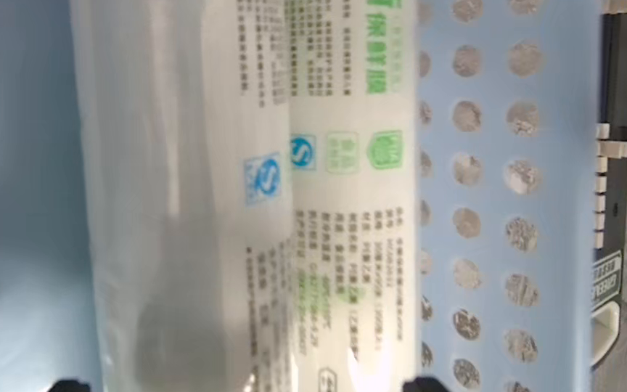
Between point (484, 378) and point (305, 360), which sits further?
point (484, 378)

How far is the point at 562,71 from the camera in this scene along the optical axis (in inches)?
5.02

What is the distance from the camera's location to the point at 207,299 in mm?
94

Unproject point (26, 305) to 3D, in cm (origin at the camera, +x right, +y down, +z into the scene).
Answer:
(-7.0, 2.5, 11.3)

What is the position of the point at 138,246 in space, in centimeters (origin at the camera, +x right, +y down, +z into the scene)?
(-3.2, 0.8, 8.7)

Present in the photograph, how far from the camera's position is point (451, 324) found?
0.526 ft

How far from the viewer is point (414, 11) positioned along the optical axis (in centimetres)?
12.7

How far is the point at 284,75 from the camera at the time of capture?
0.10 meters

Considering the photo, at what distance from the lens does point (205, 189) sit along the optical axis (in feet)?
0.29

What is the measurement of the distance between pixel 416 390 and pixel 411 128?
59mm

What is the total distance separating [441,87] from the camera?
5.82 inches

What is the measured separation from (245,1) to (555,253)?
100 mm

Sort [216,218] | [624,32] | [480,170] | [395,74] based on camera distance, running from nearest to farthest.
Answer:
[216,218]
[395,74]
[480,170]
[624,32]

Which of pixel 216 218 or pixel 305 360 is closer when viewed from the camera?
pixel 216 218

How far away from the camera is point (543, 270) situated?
140mm

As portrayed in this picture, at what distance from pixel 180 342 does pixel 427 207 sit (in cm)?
9.1

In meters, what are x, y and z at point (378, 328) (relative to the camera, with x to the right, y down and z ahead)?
(0.016, 0.031, 0.133)

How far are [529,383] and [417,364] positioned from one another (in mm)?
29

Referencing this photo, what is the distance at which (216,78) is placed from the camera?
0.286ft

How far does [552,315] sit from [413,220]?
0.137 feet

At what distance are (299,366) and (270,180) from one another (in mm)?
51

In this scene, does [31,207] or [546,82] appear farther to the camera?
[546,82]

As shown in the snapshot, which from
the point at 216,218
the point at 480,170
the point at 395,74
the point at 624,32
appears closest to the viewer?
the point at 216,218
